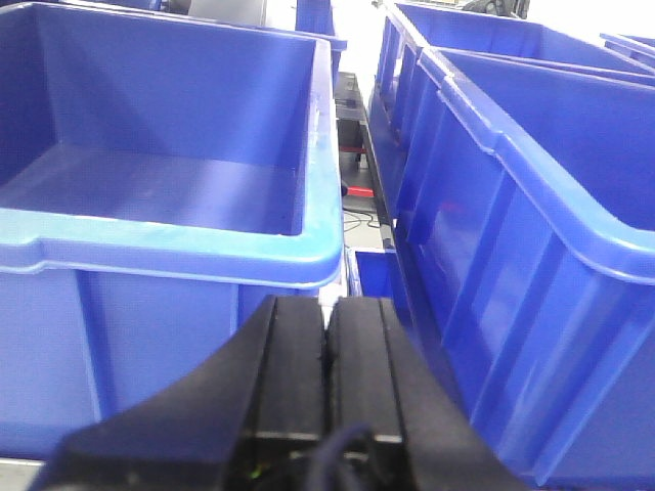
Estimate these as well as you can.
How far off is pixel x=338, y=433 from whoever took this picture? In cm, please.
7.6 cm
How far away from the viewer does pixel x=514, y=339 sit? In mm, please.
284 mm
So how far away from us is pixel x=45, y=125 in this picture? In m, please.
0.603 m
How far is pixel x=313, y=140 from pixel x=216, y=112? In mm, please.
342 mm
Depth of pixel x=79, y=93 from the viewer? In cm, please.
60.3 cm
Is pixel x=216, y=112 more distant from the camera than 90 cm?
no
